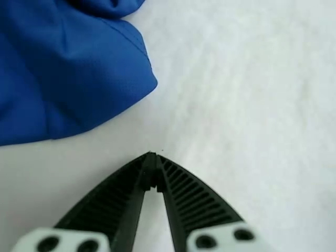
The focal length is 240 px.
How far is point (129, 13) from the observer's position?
0.445 feet

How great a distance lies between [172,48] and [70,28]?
56 mm

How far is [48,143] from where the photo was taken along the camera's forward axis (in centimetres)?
14.7

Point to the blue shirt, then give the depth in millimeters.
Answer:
(63,68), 109 millimeters

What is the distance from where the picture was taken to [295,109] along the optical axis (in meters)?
0.13

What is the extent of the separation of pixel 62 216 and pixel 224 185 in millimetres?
98

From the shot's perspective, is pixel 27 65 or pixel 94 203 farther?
pixel 27 65

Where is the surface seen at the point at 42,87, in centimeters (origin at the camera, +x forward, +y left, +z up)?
(12.8, 6.7, 2.1)

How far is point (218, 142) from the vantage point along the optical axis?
0.439 ft

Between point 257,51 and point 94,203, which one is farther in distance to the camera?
point 257,51

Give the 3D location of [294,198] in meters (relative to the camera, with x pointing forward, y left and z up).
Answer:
(0.127, -0.067, -0.039)

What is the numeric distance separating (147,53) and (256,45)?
6.3 cm

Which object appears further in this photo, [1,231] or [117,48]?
[1,231]

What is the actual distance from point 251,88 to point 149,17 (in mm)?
74

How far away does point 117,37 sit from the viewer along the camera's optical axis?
0.390ft

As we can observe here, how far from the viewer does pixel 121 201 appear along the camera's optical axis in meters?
0.09

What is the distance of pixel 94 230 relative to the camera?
3.07 inches

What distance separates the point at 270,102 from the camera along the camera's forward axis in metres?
0.13
